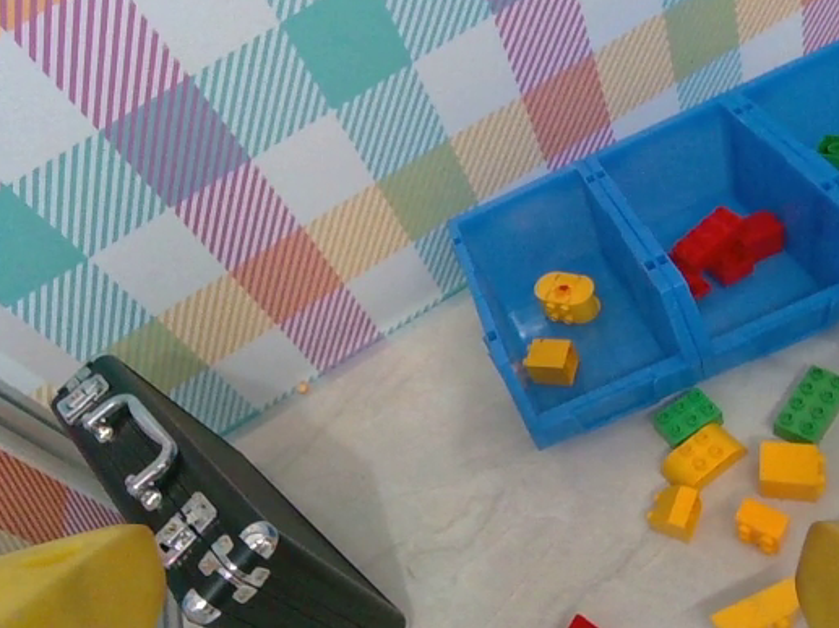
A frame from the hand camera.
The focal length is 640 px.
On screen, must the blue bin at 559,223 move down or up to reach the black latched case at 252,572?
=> down
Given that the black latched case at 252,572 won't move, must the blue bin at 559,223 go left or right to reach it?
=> left
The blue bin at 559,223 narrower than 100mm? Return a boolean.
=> false
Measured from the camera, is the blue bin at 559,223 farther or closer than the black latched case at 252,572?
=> farther
